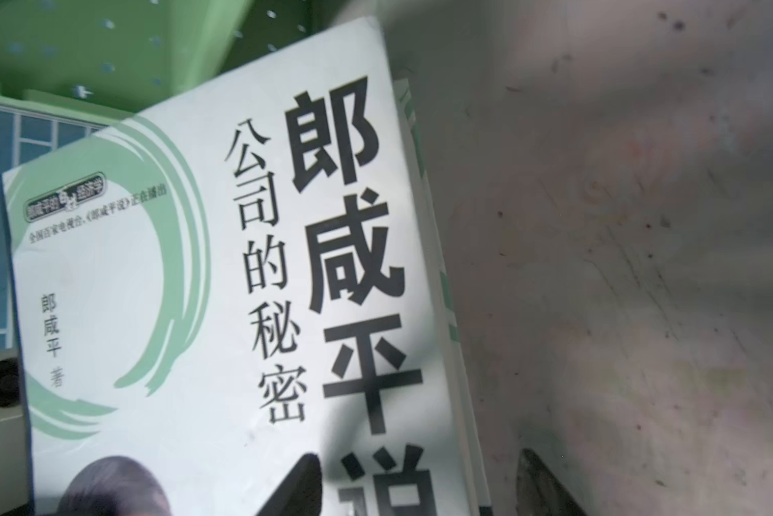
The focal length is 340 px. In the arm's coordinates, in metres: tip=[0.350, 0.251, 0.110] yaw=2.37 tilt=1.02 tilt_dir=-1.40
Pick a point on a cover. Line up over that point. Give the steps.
Cover: pixel (233, 270)
Spot straight below the gripper: (409, 470)
Error right in the picture ≈ -0.049 m
Error up in the picture ≈ 0.052 m
Picture right, in the arm's axes = (cos(yaw), sin(yaw)) = (cos(2.37), sin(2.37)) = (-0.717, 0.697)
Picture up, in the arm's axes = (-sin(yaw), cos(yaw)) = (-0.697, -0.717)
Move = error right × picture right + error up × picture up = -0.049 × (-0.717, 0.697) + 0.052 × (-0.697, -0.717) = (-0.001, -0.071) m
Goal = tip + move = (0.350, 0.251) + (-0.001, -0.071) = (0.349, 0.180) m
Length of the move = √((-0.001)² + (-0.071)²) = 0.071 m
Already lined up (within 0.02 m)? 0.071 ≥ 0.02, so no
